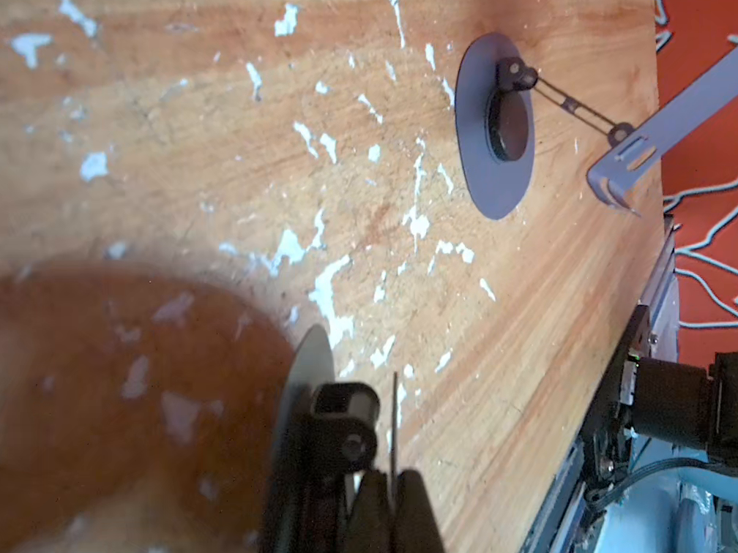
Check whether the distance from the camera to the surface at (x=575, y=67) is below 500 millimeters.
[1] No
[2] Yes
Answer:
2
Based on this photo, what's the distance between the surface at (x=603, y=369) and the surface at (x=575, y=67)?
[1] 374 millimeters
[2] 228 millimeters
[3] 1012 millimeters
[4] 615 millimeters
Answer:
2
Work out how far the surface at (x=517, y=533) is from the camera's viewpoint.
[1] 182 millimeters
[2] 289 millimeters
[3] 114 millimeters
Answer:
2
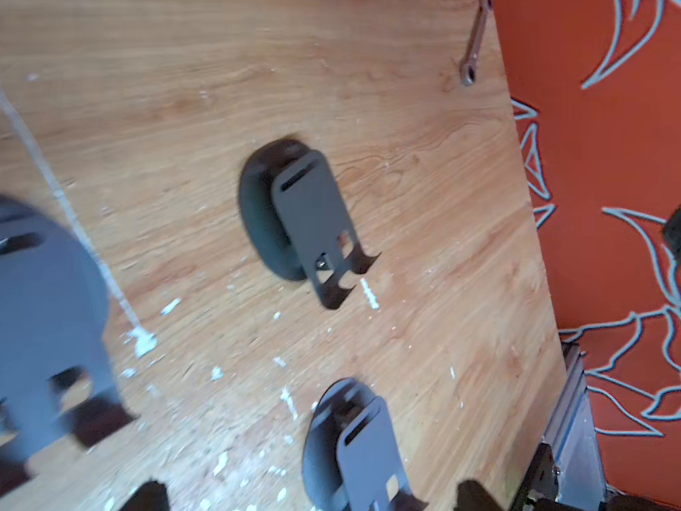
Check whether the distance from the camera to the surface at (x=166, y=351) is below 400 millimeters.
[1] No
[2] Yes
Answer:
2
Based on this photo, what's the distance between the surface at (x=562, y=7) and the surface at (x=474, y=287)?
[1] 3972 millimeters
[2] 1838 millimeters
[3] 393 millimeters
[4] 850 millimeters
Answer:
3
Work out how far the surface at (x=383, y=12) is from the camera's viewpoint.
[1] 370 millimeters
[2] 251 millimeters
Answer:
1
